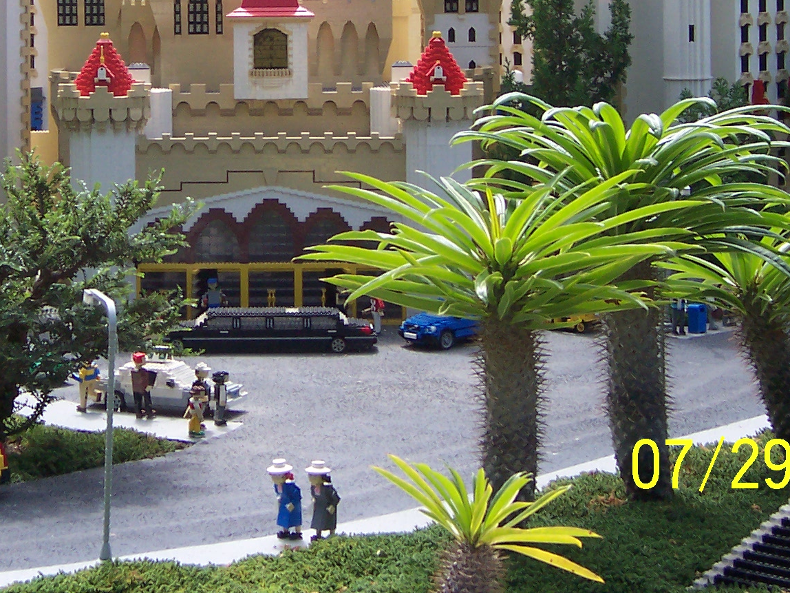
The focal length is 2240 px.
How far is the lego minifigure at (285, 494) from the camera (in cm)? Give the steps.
Opposite edges: (280, 457), (292, 539)
True size ≈ 10.5 cm
Size in pixels = √((292 − 280)² + (539 − 457)²) = 83 px
Distance = focal length × true size / size in pixels = 2240 × 10.5 / 83 = 283.4 cm
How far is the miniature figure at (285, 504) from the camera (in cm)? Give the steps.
Opposite edges: (280, 457), (293, 539)
True size ≈ 10.5 cm
Size in pixels = √((293 − 280)² + (539 − 457)²) = 83 px
Distance = focal length × true size / size in pixels = 2240 × 10.5 / 83 = 283.4 cm
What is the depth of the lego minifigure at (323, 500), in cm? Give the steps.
Opposite edges: (317, 460), (323, 536)
True size ≈ 9.8 cm
Size in pixels = √((323 − 317)² + (536 − 460)²) = 76 px
Distance = focal length × true size / size in pixels = 2240 × 9.8 / 76 = 288.8 cm
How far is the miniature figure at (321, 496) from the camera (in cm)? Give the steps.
Opposite edges: (316, 460), (323, 537)
True size ≈ 9.9 cm
Size in pixels = √((323 − 316)² + (537 − 460)²) = 77 px
Distance = focal length × true size / size in pixels = 2240 × 9.9 / 77 = 288.0 cm
